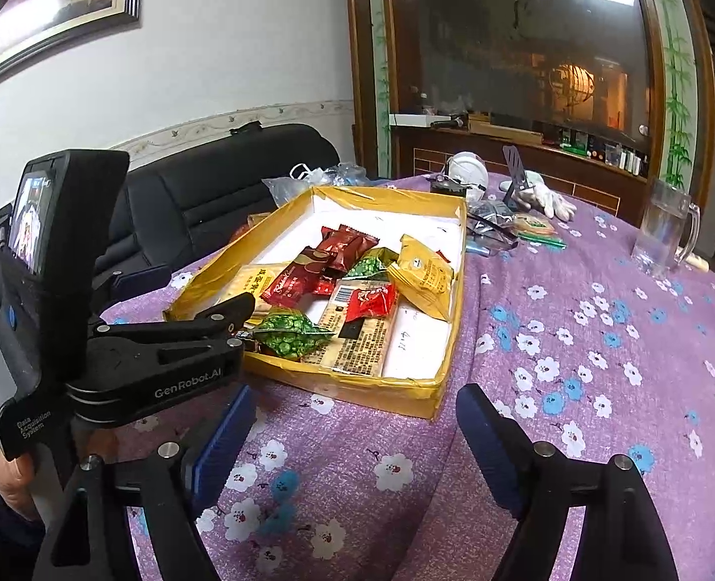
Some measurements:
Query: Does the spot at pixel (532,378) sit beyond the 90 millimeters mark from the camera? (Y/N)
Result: Y
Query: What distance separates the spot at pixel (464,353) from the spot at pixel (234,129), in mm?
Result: Roughly 1488 millimeters in a straight line.
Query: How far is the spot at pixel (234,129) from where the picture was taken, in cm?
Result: Looks like 126.1 centimeters.
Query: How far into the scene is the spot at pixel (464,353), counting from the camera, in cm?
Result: That's 22.7 centimeters.
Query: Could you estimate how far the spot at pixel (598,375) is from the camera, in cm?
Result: The depth is 19.1 centimeters.
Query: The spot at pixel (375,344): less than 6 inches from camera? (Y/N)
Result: N
